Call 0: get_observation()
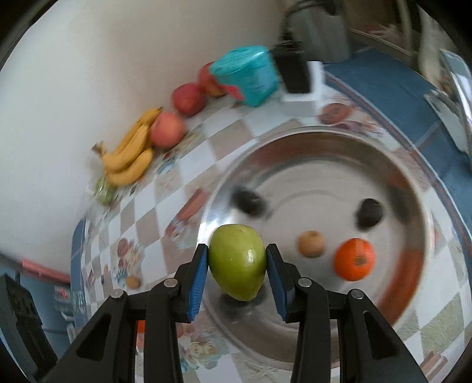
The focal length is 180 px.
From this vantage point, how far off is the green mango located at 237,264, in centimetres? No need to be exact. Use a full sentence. Relative to the camera, the green mango located at 237,264 sits at a depth of 10 cm.
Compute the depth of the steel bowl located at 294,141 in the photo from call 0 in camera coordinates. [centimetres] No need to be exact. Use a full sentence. The depth of the steel bowl located at 294,141 in the photo from call 0 is 18 cm.
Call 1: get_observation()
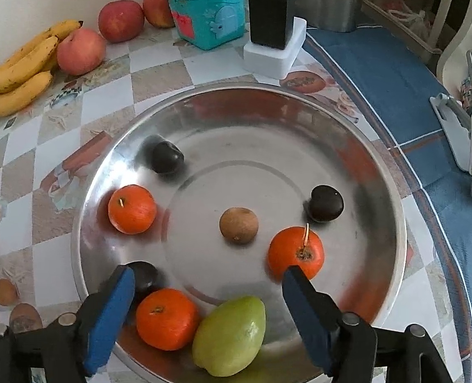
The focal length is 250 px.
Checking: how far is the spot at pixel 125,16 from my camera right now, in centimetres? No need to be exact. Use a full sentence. From the lens, the spot at pixel 125,16 is about 28 cm away.
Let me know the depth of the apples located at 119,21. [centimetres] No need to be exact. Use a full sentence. Looking through the camera, the apples located at 119,21 is about 28 cm away.
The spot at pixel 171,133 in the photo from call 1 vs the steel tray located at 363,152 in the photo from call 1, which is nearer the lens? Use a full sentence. Looking at the spot at pixel 171,133 in the photo from call 1 and the steel tray located at 363,152 in the photo from call 1, the camera sits closer to the steel tray located at 363,152 in the photo from call 1.
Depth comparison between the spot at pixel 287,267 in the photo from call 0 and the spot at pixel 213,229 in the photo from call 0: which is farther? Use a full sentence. Given the spot at pixel 287,267 in the photo from call 0 and the spot at pixel 213,229 in the photo from call 0, the farther one from the lens is the spot at pixel 213,229 in the photo from call 0.
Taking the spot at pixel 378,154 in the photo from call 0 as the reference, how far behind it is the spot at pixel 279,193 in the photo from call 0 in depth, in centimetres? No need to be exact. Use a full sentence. Measured from the camera, the spot at pixel 279,193 in the photo from call 0 sits behind the spot at pixel 378,154 in the photo from call 0 by 7 cm.
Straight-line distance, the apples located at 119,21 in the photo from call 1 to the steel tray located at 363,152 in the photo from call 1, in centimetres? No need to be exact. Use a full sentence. The steel tray located at 363,152 in the photo from call 1 lies at a distance from the apples located at 119,21 in the photo from call 1 of about 36 cm.
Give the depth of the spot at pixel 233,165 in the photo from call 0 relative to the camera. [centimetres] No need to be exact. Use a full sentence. Relative to the camera, the spot at pixel 233,165 in the photo from call 0 sits at a depth of 20 cm.
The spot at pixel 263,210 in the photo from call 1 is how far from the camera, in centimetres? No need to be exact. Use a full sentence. The spot at pixel 263,210 in the photo from call 1 is at a depth of 19 cm.
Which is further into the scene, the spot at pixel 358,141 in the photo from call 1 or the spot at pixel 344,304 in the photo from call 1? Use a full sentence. Between the spot at pixel 344,304 in the photo from call 1 and the spot at pixel 358,141 in the photo from call 1, the one that lies farther from the camera is the spot at pixel 358,141 in the photo from call 1.
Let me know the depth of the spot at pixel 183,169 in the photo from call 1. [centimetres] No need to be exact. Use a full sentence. Relative to the camera, the spot at pixel 183,169 in the photo from call 1 sits at a depth of 21 cm.
